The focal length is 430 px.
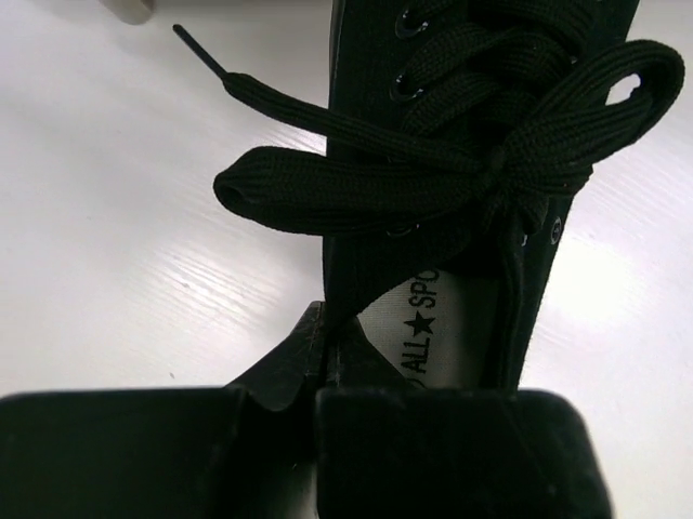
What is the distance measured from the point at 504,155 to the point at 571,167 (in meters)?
0.016

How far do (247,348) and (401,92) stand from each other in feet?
0.677

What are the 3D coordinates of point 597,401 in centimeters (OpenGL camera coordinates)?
(16.5, -9.1, -27.9)

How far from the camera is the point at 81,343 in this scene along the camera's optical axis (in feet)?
0.882

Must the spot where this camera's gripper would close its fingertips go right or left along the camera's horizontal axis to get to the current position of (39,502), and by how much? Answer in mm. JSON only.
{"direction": "left", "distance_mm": 16}

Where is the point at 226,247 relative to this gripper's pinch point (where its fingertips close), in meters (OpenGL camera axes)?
(-0.070, 0.028, -0.112)

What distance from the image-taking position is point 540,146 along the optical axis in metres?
0.098

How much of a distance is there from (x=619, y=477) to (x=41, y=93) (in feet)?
1.457

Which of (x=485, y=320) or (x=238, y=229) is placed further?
(x=238, y=229)

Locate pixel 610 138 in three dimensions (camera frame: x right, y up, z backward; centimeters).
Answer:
(6.3, 3.1, -10.1)

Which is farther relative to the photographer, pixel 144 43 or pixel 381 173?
pixel 144 43

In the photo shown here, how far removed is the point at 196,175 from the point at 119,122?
0.054 m

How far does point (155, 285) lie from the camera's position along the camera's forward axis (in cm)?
26.4

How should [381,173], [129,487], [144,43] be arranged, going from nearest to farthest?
[129,487], [381,173], [144,43]

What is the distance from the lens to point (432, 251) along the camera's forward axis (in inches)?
4.22

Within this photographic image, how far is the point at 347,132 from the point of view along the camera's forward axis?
99 mm

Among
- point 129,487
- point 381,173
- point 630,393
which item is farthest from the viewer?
point 630,393

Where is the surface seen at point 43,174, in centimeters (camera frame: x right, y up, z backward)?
(-18.5, 5.5, -25.3)

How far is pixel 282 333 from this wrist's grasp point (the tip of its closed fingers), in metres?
0.129

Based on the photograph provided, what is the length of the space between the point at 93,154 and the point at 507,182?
248 mm

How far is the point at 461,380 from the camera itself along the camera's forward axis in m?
0.131

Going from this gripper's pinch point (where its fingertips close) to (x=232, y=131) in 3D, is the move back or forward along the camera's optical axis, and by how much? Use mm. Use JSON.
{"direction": "forward", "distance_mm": 102}

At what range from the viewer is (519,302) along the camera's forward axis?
4.53 inches

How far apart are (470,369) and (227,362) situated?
18.5cm

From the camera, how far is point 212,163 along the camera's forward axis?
254mm

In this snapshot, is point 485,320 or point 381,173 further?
point 485,320

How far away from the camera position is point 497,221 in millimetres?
106
